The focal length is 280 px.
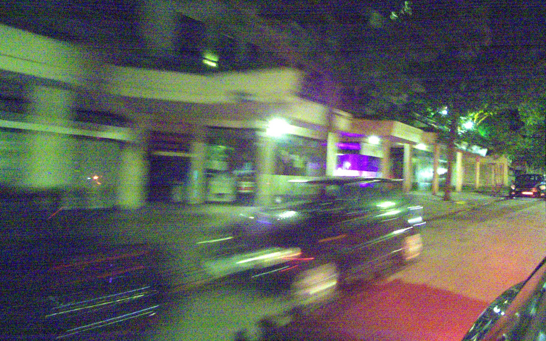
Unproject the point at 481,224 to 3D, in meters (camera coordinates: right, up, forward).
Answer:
(5.93, -1.54, 7.92)

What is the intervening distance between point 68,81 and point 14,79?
2.81ft

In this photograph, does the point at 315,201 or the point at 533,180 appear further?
the point at 533,180

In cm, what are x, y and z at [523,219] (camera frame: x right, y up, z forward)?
(780, -154, 865)

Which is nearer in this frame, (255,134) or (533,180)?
(255,134)

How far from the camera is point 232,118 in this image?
858 centimetres

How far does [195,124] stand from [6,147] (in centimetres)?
515

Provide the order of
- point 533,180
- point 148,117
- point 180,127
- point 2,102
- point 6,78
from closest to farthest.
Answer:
point 6,78 < point 2,102 < point 148,117 < point 180,127 < point 533,180

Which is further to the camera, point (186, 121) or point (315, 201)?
point (186, 121)

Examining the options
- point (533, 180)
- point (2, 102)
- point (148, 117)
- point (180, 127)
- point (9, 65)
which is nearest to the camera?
point (9, 65)

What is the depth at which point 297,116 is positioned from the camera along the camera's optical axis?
8125 millimetres

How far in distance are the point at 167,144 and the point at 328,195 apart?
317 inches

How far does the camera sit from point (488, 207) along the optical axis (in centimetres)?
1143

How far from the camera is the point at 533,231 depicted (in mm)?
6946

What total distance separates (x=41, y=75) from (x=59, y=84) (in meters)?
0.39

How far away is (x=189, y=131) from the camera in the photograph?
1005 centimetres

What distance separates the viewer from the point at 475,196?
15.2 metres

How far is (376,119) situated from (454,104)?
4873mm

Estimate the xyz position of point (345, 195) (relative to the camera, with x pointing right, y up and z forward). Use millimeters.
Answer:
(1012, -365, 3727)

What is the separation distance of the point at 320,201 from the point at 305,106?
12.5 ft

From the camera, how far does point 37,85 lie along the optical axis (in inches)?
192

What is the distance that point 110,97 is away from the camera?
20.7 feet

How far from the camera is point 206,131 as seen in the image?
10.00 m
